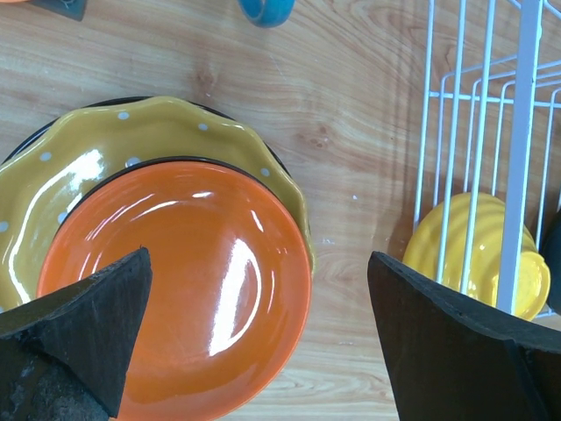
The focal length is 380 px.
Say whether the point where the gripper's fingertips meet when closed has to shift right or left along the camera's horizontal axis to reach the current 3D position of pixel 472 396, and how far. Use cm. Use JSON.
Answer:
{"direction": "right", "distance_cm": 4.8}

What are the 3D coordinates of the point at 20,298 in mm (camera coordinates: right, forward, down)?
(-143, 199, 48)

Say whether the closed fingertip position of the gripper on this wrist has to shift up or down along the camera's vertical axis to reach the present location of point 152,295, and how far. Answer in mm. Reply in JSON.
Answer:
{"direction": "down", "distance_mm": 29}

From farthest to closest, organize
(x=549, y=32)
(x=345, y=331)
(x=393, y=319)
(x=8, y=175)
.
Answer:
(x=549, y=32), (x=345, y=331), (x=8, y=175), (x=393, y=319)

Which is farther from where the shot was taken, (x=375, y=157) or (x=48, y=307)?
(x=375, y=157)

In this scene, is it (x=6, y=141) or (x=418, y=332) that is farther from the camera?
(x=6, y=141)

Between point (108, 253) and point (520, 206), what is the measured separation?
0.220 m

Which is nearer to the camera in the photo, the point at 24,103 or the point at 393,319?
the point at 393,319

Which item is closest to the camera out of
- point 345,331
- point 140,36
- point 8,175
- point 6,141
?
point 8,175

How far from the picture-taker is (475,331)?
0.078 m

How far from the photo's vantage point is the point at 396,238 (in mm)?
320

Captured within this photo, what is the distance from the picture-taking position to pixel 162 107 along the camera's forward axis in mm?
208

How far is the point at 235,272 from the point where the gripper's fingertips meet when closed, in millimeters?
85

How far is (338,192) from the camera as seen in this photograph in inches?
11.61

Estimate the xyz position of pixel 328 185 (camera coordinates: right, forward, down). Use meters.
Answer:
(0.036, 0.291, -0.019)

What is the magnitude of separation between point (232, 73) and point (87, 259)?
150mm

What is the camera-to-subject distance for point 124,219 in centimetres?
19.5

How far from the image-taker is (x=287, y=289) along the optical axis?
0.775 ft

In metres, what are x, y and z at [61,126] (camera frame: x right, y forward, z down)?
(-0.113, 0.189, -0.043)

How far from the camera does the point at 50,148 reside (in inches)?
7.53

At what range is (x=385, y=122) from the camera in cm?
30.3

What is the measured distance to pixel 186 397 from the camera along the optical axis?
21.9 cm

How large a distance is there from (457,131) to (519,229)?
0.494ft

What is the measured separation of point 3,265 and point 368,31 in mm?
287

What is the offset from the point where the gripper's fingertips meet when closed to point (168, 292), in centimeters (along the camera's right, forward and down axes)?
(-5.7, 6.7, 2.9)

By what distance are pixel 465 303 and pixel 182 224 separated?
155 mm

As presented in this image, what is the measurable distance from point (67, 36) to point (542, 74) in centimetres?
39.6
